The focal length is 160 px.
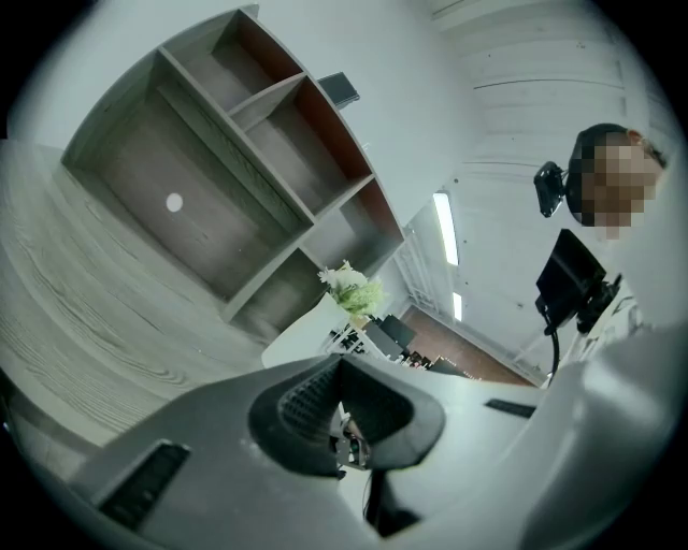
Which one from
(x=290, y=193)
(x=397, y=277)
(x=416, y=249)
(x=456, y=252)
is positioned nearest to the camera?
(x=290, y=193)

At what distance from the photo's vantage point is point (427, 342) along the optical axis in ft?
13.93

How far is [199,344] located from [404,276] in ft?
15.81

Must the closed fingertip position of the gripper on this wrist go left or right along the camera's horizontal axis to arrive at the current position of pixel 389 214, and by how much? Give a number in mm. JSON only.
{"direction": "right", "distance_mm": 141}

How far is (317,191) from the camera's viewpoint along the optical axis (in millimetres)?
461

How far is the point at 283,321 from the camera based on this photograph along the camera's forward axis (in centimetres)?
57.5

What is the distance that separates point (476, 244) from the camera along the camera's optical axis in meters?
1.98

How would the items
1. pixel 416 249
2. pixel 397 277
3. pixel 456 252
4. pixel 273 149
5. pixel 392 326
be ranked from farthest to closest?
1. pixel 397 277
2. pixel 416 249
3. pixel 392 326
4. pixel 456 252
5. pixel 273 149

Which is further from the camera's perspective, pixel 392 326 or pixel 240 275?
pixel 392 326

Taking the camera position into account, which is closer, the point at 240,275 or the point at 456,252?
the point at 240,275

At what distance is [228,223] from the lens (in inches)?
15.12

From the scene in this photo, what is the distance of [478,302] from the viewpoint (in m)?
2.79

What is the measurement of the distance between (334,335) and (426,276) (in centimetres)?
255.0

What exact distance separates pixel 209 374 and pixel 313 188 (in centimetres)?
51.5

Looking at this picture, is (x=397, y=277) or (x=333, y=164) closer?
(x=333, y=164)

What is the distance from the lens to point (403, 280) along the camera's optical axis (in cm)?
478.7

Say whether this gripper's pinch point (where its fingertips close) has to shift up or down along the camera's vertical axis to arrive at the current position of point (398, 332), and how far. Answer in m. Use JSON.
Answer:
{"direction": "down", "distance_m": 0.858}

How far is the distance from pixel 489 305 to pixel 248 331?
3.89 m

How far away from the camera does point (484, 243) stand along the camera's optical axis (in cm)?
184.8

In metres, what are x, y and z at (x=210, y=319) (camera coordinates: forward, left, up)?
(0.307, 0.305, -0.104)

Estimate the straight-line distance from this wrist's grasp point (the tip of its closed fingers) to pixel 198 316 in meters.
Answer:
0.37

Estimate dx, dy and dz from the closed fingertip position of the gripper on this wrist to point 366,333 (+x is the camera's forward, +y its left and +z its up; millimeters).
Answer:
(2479, -382, -927)

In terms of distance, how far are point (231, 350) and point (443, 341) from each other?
518.5 centimetres

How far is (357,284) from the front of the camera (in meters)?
0.37

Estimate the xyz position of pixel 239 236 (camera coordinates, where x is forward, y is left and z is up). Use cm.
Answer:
(40.9, 29.3, 10.8)

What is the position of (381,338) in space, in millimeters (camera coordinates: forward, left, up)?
(2418, -607, -1014)

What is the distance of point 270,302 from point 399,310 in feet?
16.95
